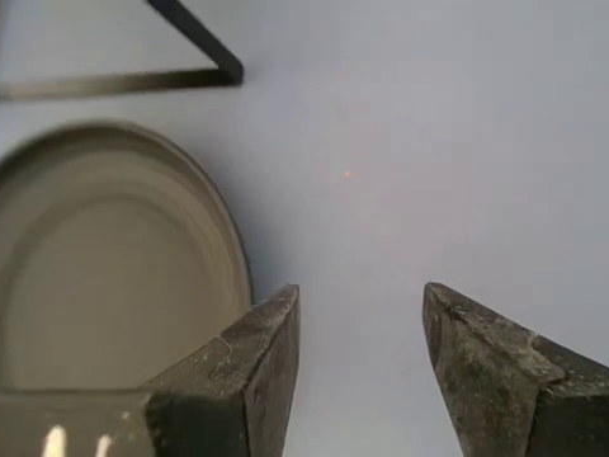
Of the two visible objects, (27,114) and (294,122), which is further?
(27,114)

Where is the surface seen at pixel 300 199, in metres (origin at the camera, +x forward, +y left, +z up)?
(0.191, 0.002, 0.013)

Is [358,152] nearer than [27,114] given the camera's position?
Yes

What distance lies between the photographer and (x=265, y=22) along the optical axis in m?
0.215

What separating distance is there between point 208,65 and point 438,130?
12.7cm

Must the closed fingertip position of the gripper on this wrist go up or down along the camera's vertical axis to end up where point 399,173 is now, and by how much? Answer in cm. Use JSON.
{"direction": "up", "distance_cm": 4.4}

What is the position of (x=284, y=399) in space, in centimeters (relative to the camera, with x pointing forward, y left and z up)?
(8.1, 0.4, -3.4)

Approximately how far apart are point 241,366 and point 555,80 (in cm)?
16.8

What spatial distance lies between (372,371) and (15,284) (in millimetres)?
200

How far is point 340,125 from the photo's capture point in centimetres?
19.0

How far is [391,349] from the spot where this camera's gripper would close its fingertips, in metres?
0.066

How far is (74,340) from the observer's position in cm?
21.8

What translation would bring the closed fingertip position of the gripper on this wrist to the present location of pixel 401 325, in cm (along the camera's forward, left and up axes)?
(5.7, -2.2, -1.9)

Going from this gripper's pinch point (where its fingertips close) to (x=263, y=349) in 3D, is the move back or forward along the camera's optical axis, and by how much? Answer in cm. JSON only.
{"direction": "back", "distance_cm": 4.0}

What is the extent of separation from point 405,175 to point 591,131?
7.4 cm

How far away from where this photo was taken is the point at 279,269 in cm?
18.8

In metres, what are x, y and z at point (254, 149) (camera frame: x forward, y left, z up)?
(0.204, 0.024, 0.039)

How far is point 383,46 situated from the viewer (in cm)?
18.9

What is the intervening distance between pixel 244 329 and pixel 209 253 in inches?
4.71

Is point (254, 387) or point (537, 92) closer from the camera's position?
point (254, 387)

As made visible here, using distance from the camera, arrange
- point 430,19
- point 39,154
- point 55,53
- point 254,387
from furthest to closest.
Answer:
point 55,53, point 39,154, point 430,19, point 254,387

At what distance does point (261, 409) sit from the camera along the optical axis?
0.066m

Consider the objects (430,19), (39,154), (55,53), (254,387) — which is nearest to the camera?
(254,387)

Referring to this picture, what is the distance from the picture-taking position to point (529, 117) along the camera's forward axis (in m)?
0.161

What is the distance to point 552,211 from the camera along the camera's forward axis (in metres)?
0.152

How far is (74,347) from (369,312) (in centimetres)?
15.4

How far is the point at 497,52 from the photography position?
6.67 inches
